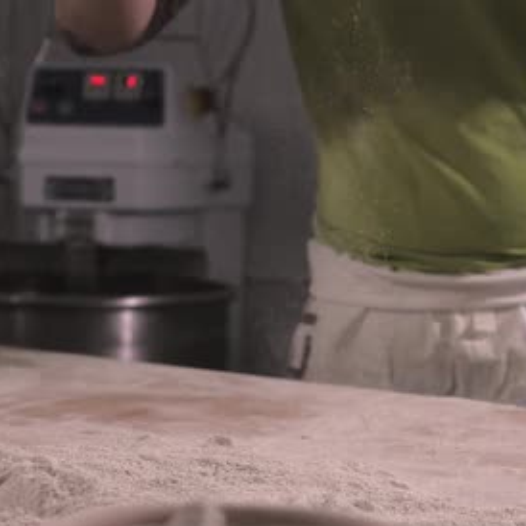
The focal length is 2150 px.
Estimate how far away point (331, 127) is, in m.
3.447
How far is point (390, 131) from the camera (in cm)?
337.1
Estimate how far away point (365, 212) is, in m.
3.416
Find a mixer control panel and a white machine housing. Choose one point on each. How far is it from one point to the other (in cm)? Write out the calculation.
Mixer control panel: pixel (96, 96), depth ≈ 432.3 cm
White machine housing: pixel (129, 164), depth ≈ 427.8 cm
Offset across the image ≈ 15.4 cm
Depth offset = 432.3 − 427.8 = 4.5 cm
Total distance = √(offset across the image² + depth offset²) = √(15.4² + 4.5²) = 16.0 cm
